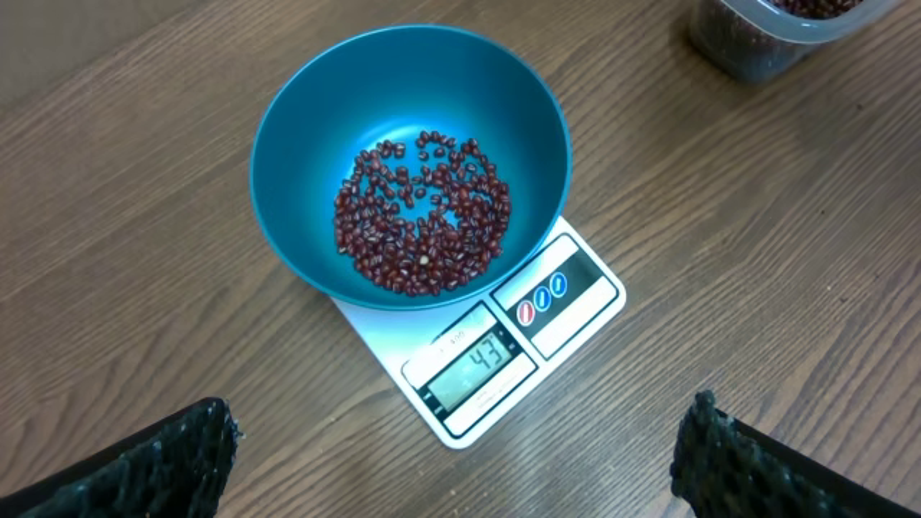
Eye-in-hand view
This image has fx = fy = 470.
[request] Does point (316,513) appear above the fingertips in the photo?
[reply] no
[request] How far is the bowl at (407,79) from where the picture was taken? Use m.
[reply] 0.296
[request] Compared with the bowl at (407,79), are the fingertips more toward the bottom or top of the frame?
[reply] bottom
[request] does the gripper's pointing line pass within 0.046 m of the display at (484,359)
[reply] no
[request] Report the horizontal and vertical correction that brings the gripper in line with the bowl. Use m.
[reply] left 0.035, up 0.045
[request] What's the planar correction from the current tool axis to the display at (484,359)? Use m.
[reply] right 0.014, down 0.112
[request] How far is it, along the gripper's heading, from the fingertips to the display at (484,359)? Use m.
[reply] 0.165
